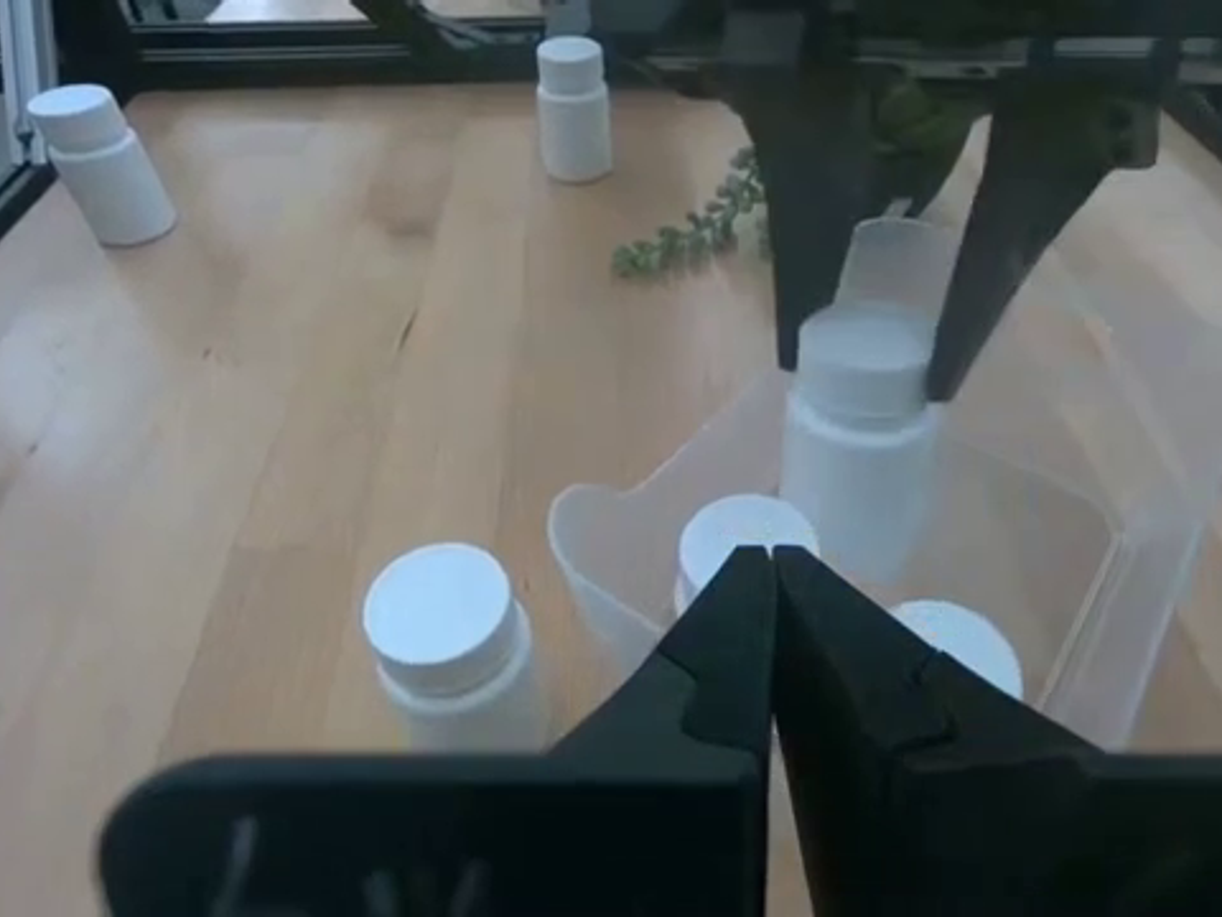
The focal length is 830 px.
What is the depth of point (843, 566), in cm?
23.8
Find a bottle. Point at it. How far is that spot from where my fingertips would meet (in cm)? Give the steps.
Where the fingertips would meet: at (777, 600), depth ≈ 10.9 cm
Bottle: at (446, 620), depth ≈ 20.1 cm
Ahead = object depth - fingertip depth = 20.1 - 10.9 = 9.2 cm
Right of the fingertips ≈ -7.1 cm
Down from the fingertips ≈ 2.1 cm
Distance = sqrt(ahead^2 + right^2 + down^2) = sqrt(9.2^2 + (-7.1)^2 + 2.1^2) = 11.8 cm
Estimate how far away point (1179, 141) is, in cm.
53.7
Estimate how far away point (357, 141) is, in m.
0.523
